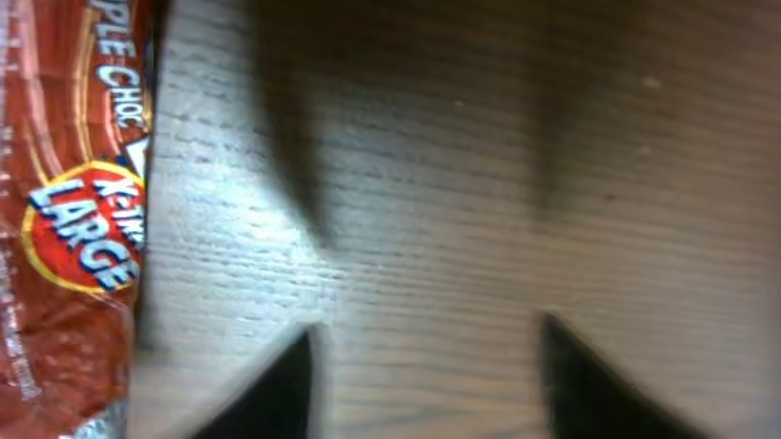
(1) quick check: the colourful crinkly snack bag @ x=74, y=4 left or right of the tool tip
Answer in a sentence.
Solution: To line up with the colourful crinkly snack bag @ x=74, y=4, the gripper must shift left.
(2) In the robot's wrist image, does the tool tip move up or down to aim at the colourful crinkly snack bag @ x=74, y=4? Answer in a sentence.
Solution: In the camera picture, the vertical way to aim at the colourful crinkly snack bag @ x=74, y=4 is up.
